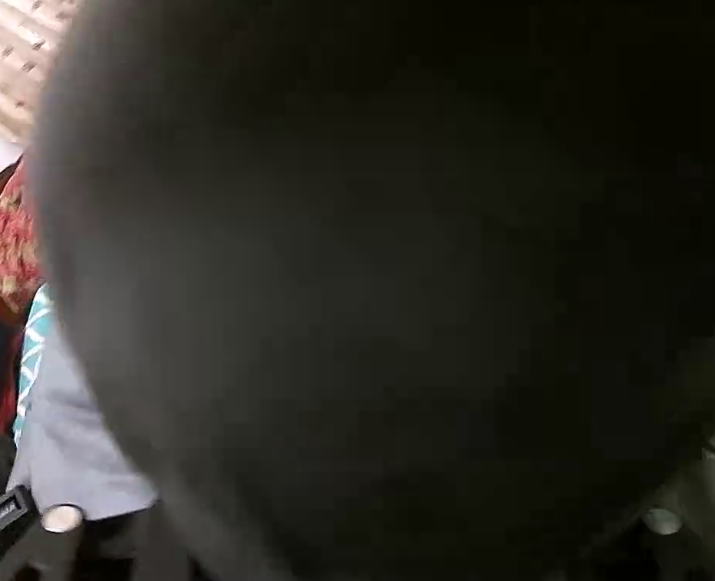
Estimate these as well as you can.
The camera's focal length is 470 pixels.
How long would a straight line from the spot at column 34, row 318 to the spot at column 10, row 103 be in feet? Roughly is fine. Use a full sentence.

The direct distance between the spot at column 34, row 318 and the spot at column 10, row 103 works out to 3 ft.

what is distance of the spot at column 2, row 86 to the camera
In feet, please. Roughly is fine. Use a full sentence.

The photo places the spot at column 2, row 86 at a depth of 4 ft.

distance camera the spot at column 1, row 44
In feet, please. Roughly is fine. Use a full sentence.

Looking through the camera, the spot at column 1, row 44 is about 4 ft away.

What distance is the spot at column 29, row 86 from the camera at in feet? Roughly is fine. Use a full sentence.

From the lens, the spot at column 29, row 86 is about 4 ft away.

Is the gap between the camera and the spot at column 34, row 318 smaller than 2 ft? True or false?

False

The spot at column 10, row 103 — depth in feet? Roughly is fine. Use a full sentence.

The depth at the spot at column 10, row 103 is 4 ft.

